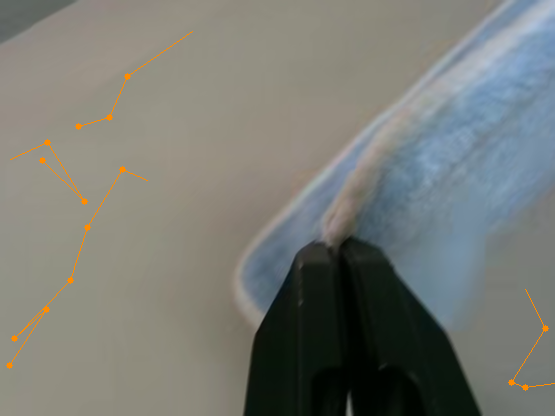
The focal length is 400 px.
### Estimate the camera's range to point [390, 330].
Around 63 mm.

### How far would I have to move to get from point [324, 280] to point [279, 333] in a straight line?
Around 13 mm.

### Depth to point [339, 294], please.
Around 70 mm.

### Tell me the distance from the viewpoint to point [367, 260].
Around 78 mm.

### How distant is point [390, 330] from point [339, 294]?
Around 11 mm.

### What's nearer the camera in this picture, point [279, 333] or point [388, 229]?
Point [279, 333].

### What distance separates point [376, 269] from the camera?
Around 75 mm.

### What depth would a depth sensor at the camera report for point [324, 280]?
Around 73 mm.

